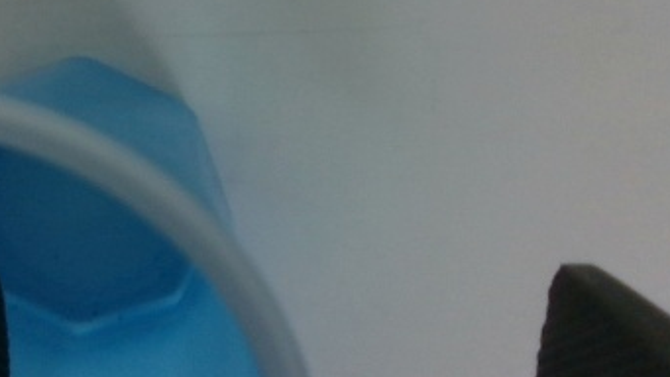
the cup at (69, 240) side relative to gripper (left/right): left
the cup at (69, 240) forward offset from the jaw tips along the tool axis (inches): 1.2
